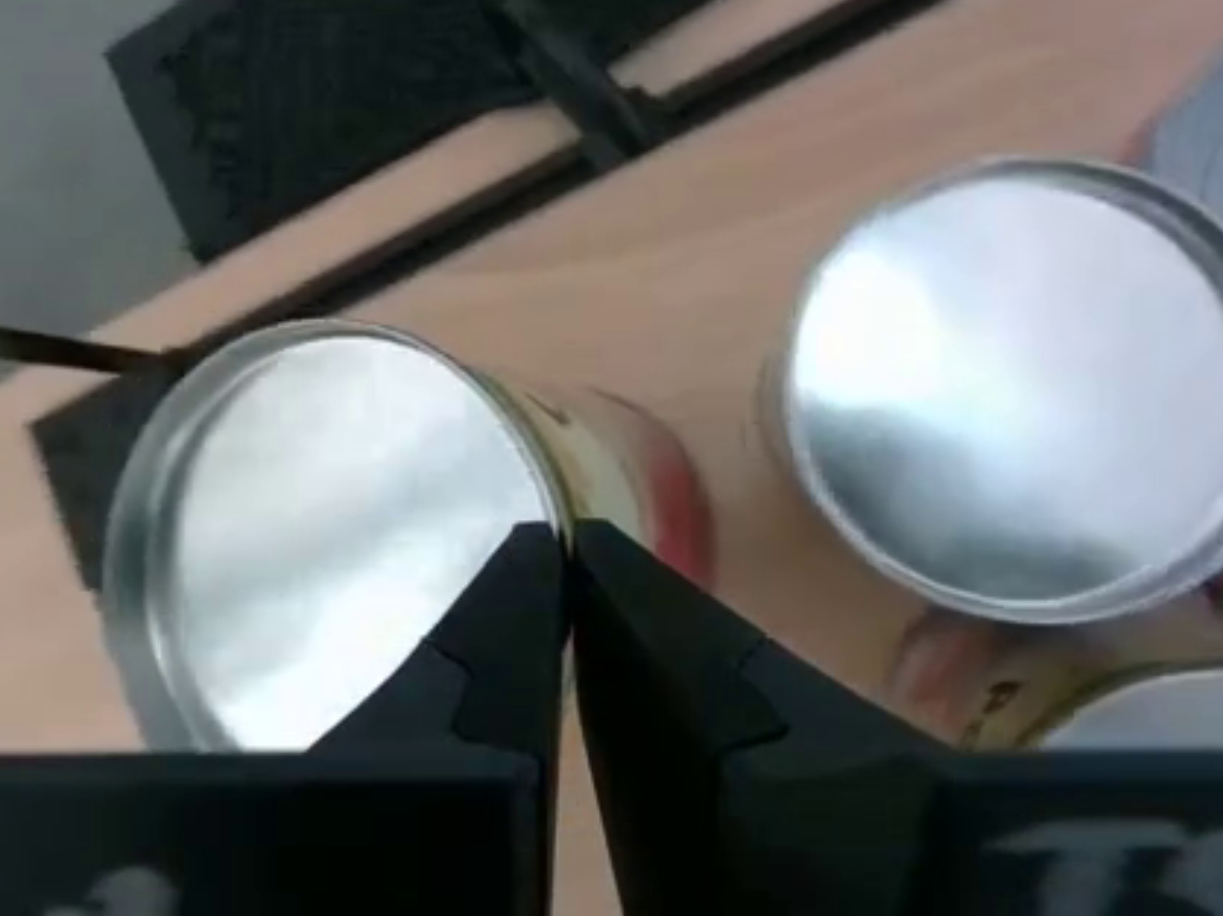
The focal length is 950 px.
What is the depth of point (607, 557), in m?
0.094
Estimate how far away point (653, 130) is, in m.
0.263
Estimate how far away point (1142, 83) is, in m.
0.224
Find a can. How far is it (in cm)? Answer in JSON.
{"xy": [1034, 390], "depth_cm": 13.7}
